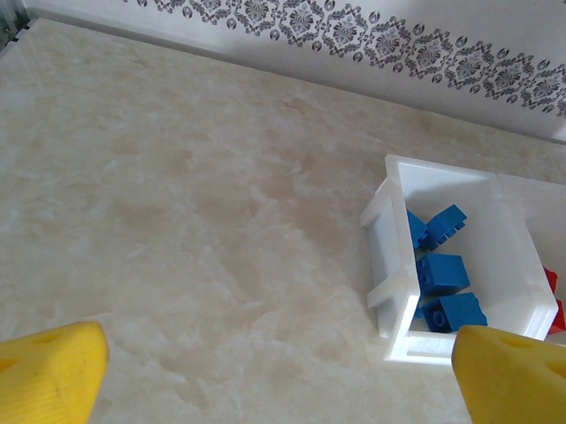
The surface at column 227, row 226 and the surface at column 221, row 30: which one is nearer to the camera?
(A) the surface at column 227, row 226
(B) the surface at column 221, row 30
(A) the surface at column 227, row 226
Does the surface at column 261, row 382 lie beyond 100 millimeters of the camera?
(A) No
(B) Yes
(B) Yes
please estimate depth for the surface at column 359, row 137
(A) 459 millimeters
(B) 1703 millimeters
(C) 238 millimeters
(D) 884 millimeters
(A) 459 millimeters
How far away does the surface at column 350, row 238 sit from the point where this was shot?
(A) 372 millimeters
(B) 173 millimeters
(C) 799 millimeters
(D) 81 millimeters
(A) 372 millimeters
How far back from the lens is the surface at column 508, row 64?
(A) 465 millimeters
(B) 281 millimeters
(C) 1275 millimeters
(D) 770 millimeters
(A) 465 millimeters
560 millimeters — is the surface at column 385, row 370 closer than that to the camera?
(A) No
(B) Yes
(B) Yes
